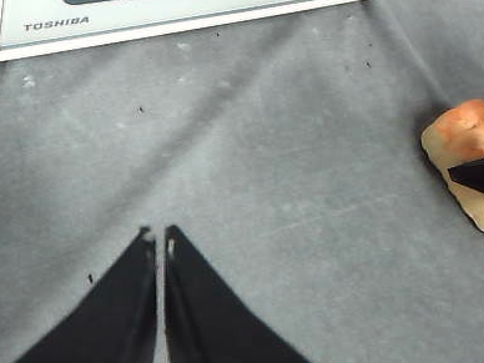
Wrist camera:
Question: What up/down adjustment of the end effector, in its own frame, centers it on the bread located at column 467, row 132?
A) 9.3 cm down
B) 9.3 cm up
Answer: A

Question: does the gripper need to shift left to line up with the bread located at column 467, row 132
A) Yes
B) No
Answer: B

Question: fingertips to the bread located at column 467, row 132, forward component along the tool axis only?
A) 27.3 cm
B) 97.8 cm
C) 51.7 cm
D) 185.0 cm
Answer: A

